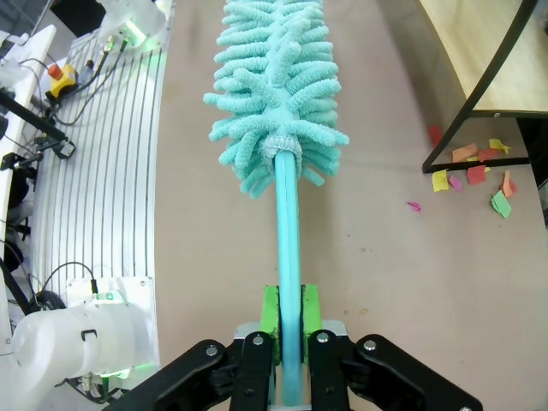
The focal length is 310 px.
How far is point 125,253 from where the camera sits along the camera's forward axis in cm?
64.2

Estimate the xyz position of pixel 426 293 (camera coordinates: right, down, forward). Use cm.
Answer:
(19.8, 9.6, 33.8)

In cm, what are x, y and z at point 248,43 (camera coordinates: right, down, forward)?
(-0.9, -10.0, 16.5)

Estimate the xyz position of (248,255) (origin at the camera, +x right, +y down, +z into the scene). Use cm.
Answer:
(-2.2, 5.6, 41.9)

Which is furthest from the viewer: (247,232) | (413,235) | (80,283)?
(80,283)

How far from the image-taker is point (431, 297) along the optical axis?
1.098 ft

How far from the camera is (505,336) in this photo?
28.7 centimetres

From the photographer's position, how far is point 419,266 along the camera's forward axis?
348mm

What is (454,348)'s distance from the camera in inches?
12.24

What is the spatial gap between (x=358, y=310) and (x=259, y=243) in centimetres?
15.5

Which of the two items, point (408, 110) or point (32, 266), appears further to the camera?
point (32, 266)

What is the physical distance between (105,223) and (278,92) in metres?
0.659

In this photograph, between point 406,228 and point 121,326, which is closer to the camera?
point 406,228

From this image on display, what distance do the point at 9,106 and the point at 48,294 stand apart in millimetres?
494

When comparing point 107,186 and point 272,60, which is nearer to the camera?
point 272,60

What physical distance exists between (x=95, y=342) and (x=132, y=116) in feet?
1.771

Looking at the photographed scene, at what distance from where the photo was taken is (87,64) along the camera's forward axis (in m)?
0.799

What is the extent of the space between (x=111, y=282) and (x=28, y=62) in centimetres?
90.8

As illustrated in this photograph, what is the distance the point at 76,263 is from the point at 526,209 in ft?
2.989

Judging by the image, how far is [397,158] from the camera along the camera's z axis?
0.383 metres

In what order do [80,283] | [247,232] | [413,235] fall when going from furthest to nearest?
[80,283] > [247,232] > [413,235]

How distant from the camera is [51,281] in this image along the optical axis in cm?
69.6

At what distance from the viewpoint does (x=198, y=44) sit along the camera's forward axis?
53.8cm
